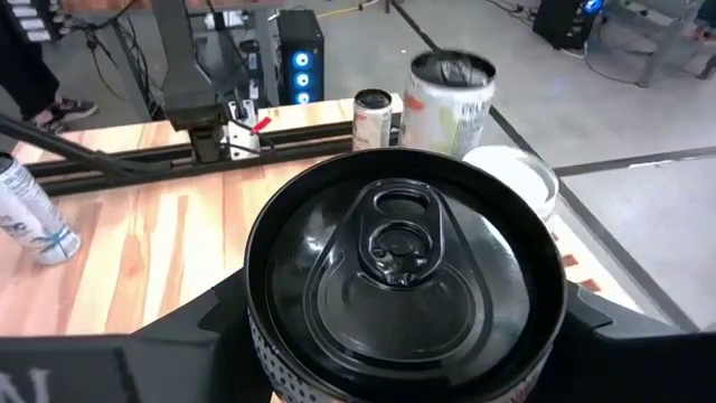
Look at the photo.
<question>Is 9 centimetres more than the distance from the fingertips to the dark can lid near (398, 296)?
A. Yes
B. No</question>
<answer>A.</answer>
